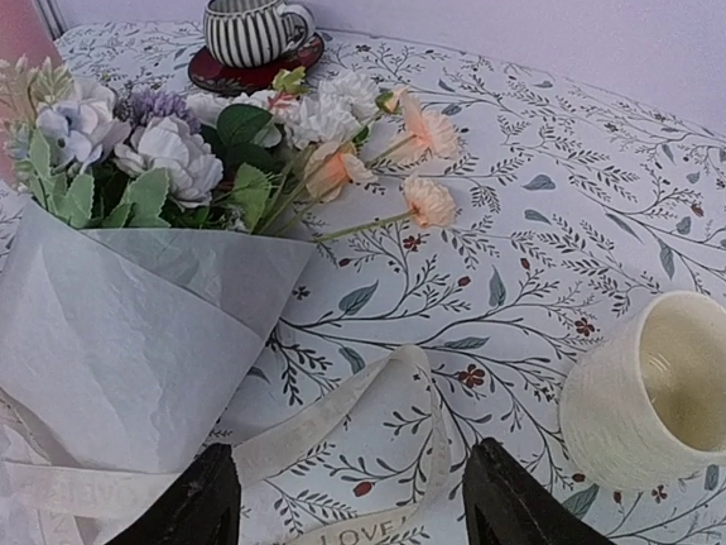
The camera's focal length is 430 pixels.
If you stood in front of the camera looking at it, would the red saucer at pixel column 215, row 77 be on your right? Yes.
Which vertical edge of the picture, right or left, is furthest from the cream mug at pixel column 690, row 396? Left.
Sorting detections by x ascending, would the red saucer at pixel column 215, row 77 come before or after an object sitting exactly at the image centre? Before.
